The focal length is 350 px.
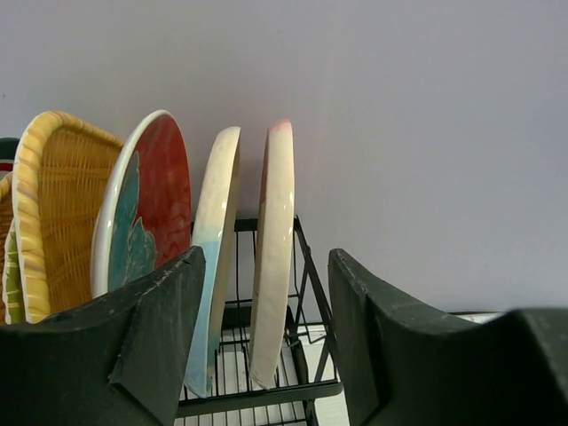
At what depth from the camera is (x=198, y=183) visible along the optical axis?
1.211 ft

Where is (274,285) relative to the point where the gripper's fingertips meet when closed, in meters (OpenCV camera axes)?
(0.004, 0.021, 0.040)

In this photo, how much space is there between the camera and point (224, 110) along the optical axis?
0.32 m

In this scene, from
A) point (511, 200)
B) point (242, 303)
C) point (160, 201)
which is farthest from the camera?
point (242, 303)

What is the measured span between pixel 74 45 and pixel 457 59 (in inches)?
12.64

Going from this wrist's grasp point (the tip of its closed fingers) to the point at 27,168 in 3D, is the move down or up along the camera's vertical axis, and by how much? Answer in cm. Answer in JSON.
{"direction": "up", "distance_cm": 4.1}

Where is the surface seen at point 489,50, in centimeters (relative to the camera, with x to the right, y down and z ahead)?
(18.8, -14.7, 30.4)

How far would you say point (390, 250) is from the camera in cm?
47.4

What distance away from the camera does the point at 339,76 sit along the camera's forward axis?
0.31 metres

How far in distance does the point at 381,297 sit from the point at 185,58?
0.879 feet

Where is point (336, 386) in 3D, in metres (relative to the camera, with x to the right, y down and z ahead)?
(0.045, 0.128, 0.261)

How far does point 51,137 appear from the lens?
0.648 ft

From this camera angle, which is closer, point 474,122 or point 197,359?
point 197,359

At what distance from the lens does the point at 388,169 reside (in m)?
0.38

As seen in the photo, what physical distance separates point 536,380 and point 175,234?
0.35m

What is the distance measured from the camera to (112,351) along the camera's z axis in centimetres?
7.1

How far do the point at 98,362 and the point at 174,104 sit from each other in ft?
0.92

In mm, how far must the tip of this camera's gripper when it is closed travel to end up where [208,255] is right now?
47

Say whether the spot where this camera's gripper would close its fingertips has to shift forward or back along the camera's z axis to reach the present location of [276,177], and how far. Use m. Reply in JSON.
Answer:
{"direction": "forward", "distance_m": 0.052}

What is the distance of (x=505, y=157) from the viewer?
0.38 meters

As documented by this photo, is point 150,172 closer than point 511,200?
Yes

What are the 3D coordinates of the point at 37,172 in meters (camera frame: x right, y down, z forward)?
(-0.122, -0.022, 0.176)

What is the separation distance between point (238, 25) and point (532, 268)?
549 mm

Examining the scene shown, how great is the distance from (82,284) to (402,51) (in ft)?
1.05

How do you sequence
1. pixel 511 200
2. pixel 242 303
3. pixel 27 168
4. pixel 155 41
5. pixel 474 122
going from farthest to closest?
1. pixel 242 303
2. pixel 511 200
3. pixel 474 122
4. pixel 155 41
5. pixel 27 168

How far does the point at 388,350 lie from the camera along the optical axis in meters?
0.07

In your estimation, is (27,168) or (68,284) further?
(68,284)
